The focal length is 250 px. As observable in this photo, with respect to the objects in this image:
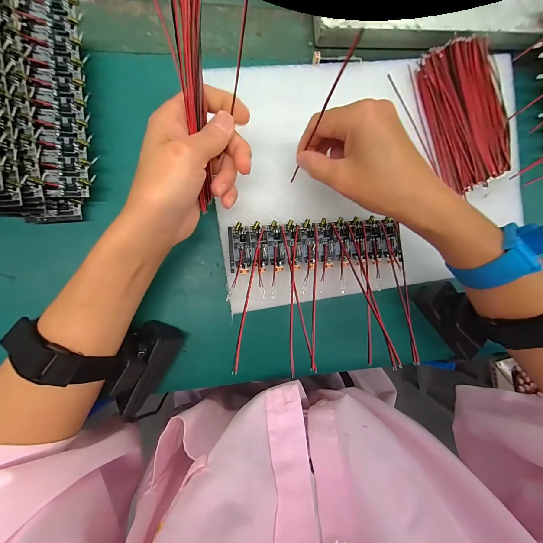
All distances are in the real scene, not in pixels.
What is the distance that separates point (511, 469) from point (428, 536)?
8.8cm

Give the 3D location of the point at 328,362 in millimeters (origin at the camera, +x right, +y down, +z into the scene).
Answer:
(59, 95, 256)

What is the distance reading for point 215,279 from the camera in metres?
0.232

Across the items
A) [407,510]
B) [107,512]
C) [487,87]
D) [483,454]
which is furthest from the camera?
[487,87]

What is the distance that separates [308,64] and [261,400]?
1.009 ft

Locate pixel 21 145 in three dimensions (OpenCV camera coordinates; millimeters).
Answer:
(-185, -93, 181)

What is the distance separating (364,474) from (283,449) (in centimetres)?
5.6

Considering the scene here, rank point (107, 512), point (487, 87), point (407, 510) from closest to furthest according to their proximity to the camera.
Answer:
point (407, 510) < point (107, 512) < point (487, 87)

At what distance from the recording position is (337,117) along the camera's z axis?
0.517 feet

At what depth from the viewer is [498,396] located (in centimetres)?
20.8

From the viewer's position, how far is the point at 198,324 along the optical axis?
0.232 m

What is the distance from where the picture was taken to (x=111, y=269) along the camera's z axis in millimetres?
156

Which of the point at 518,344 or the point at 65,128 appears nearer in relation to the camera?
the point at 518,344

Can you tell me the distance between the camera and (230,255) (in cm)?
22.1

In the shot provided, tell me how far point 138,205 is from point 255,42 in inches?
8.14

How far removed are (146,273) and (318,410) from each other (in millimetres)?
179

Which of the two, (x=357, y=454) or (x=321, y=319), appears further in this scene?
(x=321, y=319)

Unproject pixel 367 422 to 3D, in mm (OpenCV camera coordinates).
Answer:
(80, 125, 203)

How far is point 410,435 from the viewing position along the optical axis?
208mm

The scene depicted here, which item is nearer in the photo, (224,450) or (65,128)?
(224,450)

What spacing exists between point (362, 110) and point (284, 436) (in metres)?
0.230

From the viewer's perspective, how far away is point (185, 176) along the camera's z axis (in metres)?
0.146

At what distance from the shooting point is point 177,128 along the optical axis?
0.508 ft
